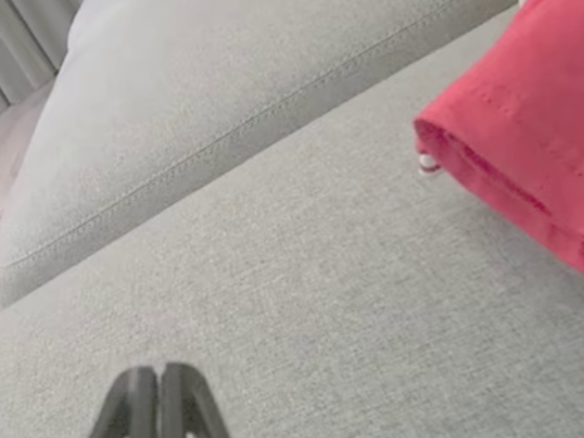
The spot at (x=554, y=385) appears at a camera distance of 20.4cm.
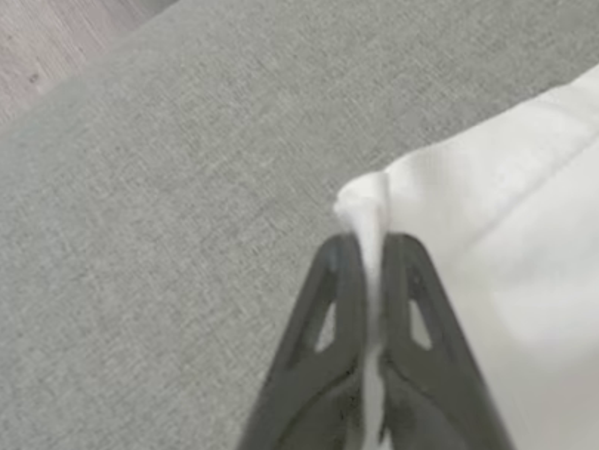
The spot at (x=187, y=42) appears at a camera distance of 27.2cm.
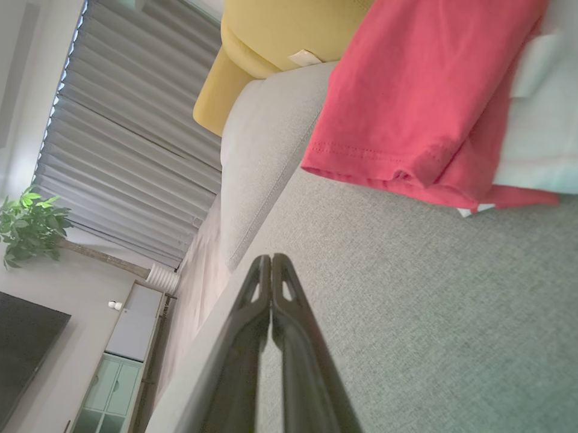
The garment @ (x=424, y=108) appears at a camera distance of 16.4cm.
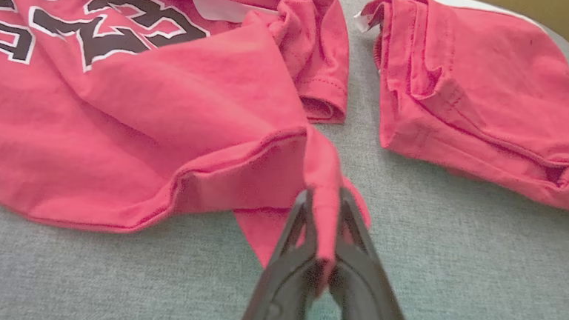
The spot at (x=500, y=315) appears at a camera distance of 15.1cm.
